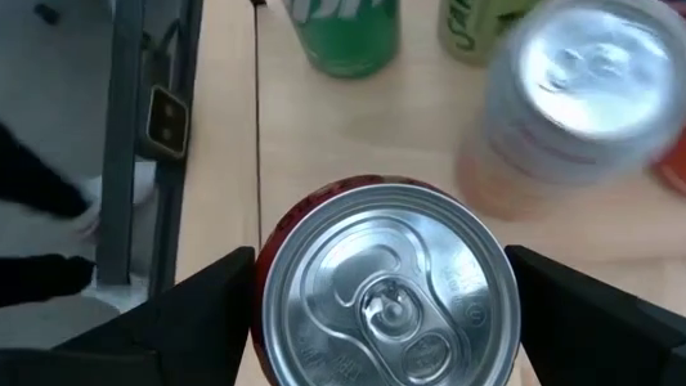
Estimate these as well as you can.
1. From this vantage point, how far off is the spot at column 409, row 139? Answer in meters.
0.27 meters.
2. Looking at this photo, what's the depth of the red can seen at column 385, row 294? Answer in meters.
0.09 meters.
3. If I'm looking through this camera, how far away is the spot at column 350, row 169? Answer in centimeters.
27 centimeters.
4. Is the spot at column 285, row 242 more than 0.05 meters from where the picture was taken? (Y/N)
Y.
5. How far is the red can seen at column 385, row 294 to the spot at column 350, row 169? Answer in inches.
7 inches.
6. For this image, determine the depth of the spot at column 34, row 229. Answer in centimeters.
114 centimeters.
